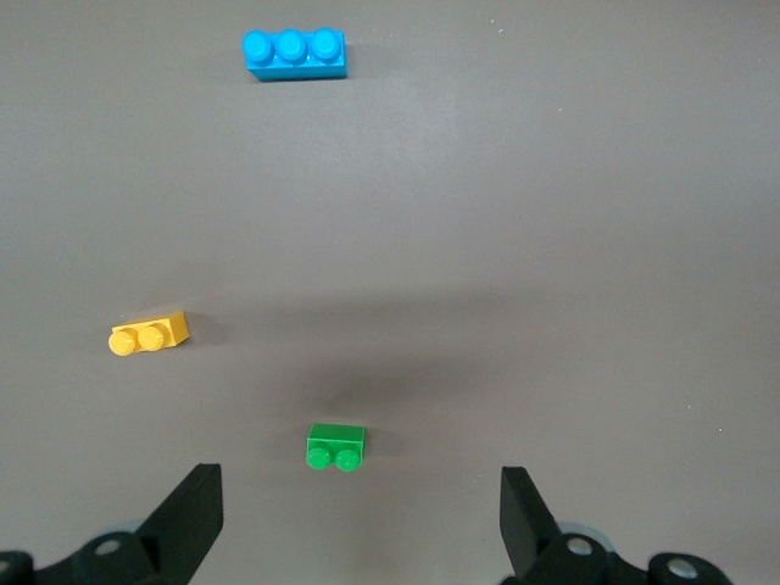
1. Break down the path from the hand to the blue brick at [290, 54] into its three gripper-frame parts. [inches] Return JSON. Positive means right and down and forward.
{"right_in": -3.4, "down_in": -10.4, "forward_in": 11.7}
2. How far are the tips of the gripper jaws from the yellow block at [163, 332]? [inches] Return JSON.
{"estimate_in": 15.9}
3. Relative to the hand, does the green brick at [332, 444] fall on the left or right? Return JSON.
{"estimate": "left"}
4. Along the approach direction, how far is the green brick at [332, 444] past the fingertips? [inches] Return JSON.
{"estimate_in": 13.9}
